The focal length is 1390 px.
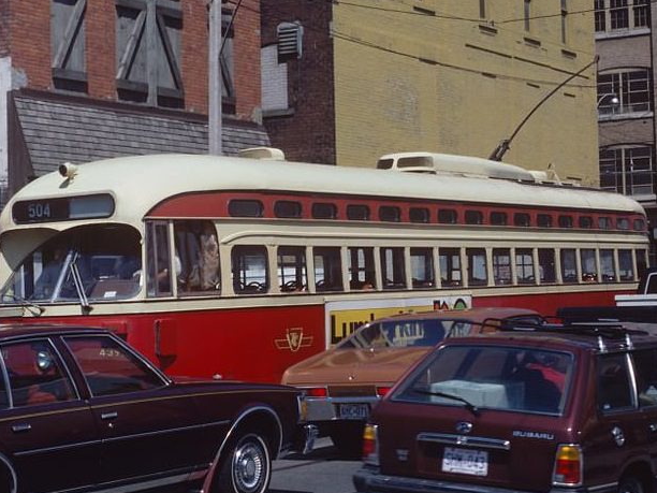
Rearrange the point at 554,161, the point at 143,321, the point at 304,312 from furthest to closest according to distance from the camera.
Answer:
the point at 554,161
the point at 304,312
the point at 143,321

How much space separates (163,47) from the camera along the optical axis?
90.8 ft

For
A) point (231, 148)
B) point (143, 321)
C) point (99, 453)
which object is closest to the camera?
point (99, 453)

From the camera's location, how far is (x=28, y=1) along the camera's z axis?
2454cm

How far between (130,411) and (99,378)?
0.33 metres

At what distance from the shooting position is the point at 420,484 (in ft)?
30.6

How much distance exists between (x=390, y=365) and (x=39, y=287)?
3.89 metres

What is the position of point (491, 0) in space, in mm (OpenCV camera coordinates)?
(4338, -6556, 36899)

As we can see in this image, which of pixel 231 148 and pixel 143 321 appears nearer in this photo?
pixel 143 321

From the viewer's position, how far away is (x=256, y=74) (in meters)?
30.3

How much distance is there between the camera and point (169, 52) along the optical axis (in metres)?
27.7

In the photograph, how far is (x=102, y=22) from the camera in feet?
85.7

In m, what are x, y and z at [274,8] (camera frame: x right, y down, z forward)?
(-1.20, -5.27, 30.53)

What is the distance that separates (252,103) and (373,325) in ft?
51.2

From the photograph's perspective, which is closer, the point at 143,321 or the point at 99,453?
the point at 99,453

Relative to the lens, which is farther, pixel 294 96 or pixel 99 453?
pixel 294 96

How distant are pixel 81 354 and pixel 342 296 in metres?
8.12

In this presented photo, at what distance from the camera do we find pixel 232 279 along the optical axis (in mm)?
15839

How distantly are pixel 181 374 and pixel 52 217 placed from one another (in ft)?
7.31

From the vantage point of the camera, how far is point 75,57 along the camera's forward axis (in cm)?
2568

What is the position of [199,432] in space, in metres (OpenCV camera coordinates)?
(-0.98, 1.41, 10.58)

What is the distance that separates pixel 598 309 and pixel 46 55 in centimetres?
1225

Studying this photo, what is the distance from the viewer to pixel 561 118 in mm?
41022
